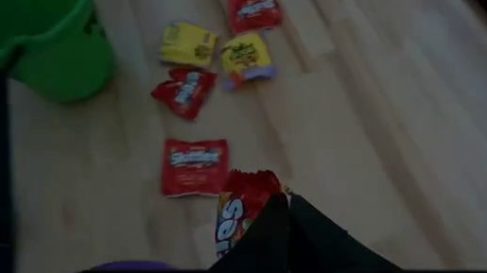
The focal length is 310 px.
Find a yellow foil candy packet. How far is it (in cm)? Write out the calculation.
Position in the image: (187, 41)
Opposite edges: (163, 39), (214, 49)
Apparent size = sqrt((214 - 163)^2 + (49 - 39)^2) = 52 px
True size ≈ 7.6 cm
Distance = focal length * true size / apparent size = 310 * 7.6 / 52 = 45.3 cm
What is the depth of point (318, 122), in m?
0.408
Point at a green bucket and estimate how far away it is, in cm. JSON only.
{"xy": [30, 19], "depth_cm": 39.6}
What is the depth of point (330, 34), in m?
0.465
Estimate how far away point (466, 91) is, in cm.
42.4
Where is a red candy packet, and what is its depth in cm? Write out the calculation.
Position in the image: (182, 92)
Opposite edges: (171, 109), (194, 68)
Apparent size = sqrt((194 - 171)^2 + (109 - 68)^2) = 47 px
True size ≈ 6.6 cm
Distance = focal length * true size / apparent size = 310 * 6.6 / 47 = 43.5 cm
